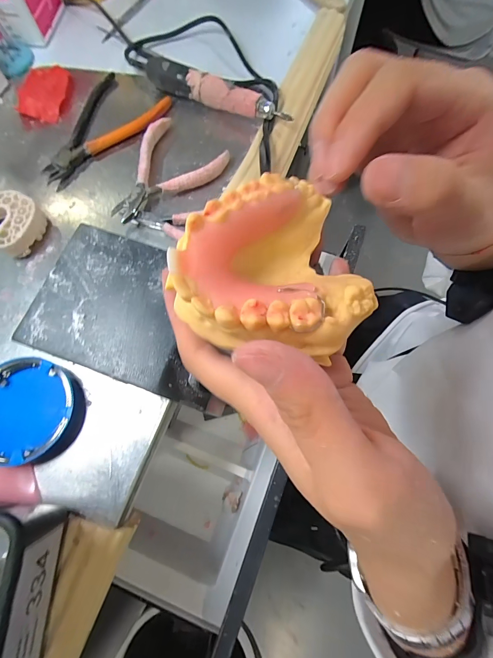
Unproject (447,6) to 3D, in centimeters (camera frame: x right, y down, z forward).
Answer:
(47.7, -76.4, 73.9)

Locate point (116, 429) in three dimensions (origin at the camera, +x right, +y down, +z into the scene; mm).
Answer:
(-102, 79, 245)

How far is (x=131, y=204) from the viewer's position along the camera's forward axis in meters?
0.289

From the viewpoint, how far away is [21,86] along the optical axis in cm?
34.8

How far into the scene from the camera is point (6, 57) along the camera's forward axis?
352 millimetres

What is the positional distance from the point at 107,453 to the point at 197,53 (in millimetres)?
444

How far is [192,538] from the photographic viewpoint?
0.366 meters

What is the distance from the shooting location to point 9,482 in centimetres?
22.8

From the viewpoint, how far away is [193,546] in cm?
35.8

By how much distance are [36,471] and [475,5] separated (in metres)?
1.221

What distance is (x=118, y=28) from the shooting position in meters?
0.365

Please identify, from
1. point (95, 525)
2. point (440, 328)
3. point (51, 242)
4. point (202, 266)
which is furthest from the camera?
point (440, 328)

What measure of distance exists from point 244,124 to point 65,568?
0.411m

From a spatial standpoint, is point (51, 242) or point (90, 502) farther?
point (51, 242)

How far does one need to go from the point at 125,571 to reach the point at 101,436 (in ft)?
0.614

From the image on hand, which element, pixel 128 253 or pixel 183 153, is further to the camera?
pixel 183 153

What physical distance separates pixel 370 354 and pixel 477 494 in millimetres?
230

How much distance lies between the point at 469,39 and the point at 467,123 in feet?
3.522

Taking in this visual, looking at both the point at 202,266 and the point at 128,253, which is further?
the point at 128,253

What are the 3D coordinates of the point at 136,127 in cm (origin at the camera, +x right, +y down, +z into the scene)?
(-11.4, -20.9, 32.4)

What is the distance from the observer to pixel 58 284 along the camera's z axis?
0.612 ft

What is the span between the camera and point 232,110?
12.70 inches

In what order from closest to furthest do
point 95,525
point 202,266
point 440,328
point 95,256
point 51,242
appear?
point 202,266
point 95,256
point 95,525
point 51,242
point 440,328
